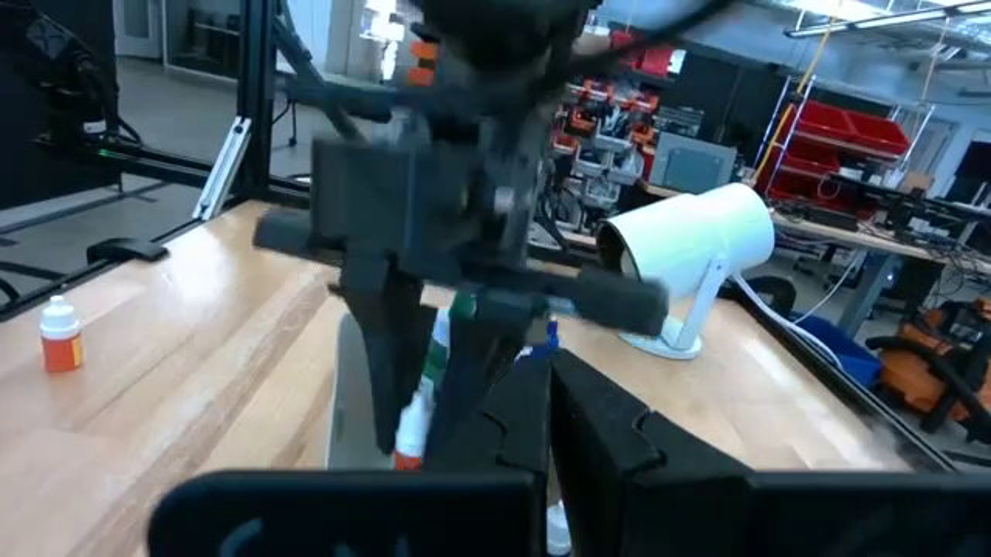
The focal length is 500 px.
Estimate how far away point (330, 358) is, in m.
0.391
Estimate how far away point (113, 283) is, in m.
0.419
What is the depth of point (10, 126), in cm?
208.1
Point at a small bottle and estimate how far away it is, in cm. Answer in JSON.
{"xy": [59, 322], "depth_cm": 30.7}
